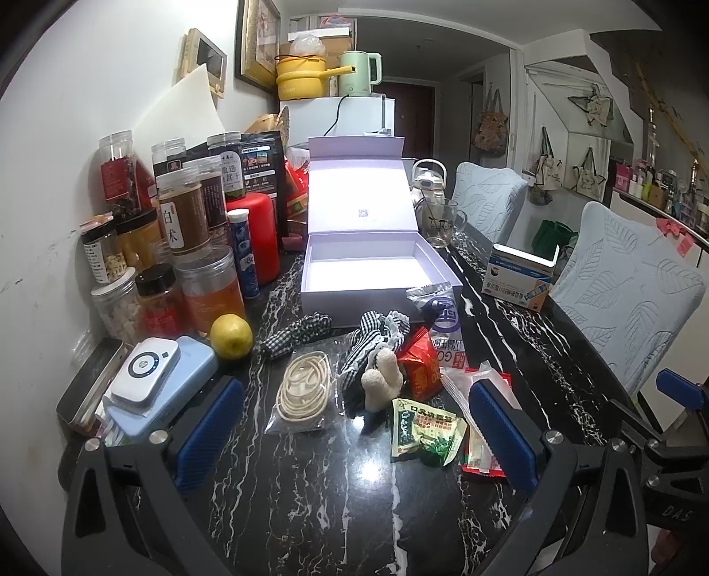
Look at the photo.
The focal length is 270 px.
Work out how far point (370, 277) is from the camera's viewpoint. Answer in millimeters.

482 mm

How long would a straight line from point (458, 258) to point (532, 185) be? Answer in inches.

71.9 in

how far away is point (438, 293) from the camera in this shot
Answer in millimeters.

332 mm

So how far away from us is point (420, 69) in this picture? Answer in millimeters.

2471 mm

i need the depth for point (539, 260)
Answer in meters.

0.362 m

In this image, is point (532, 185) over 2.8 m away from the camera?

no

